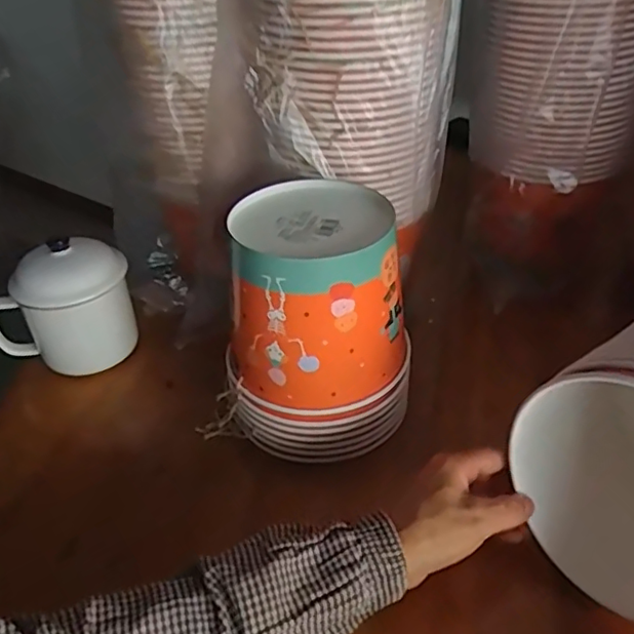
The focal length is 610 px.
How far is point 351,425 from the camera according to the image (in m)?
0.503

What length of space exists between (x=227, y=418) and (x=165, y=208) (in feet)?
0.738

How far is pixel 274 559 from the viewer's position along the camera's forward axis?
1.198ft

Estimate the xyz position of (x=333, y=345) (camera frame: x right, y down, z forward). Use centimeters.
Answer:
(1.3, 2.1, 45.9)

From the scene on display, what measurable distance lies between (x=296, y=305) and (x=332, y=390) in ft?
0.269

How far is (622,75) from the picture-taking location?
58.2 centimetres

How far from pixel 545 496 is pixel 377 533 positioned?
0.450 ft

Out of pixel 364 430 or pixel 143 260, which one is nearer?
pixel 364 430

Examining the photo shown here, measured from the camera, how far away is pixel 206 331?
0.634 meters

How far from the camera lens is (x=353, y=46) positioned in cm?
47.3

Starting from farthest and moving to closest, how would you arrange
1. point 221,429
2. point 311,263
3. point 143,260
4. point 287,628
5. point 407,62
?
1. point 143,260
2. point 221,429
3. point 407,62
4. point 311,263
5. point 287,628

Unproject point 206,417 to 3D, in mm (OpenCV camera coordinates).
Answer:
(-101, 92, 557)

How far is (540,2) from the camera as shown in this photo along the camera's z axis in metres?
0.561

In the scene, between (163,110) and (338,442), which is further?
(163,110)

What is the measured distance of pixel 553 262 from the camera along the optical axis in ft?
2.282

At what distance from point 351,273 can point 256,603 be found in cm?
22.0

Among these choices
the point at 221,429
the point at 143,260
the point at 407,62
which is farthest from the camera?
the point at 143,260

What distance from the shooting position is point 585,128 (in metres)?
0.596

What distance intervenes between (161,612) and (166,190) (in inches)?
15.84

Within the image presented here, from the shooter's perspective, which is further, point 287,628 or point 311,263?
point 311,263

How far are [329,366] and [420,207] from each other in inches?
7.74

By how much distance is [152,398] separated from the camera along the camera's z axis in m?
0.596

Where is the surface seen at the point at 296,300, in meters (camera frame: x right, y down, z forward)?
(-0.014, -0.012, 0.437)
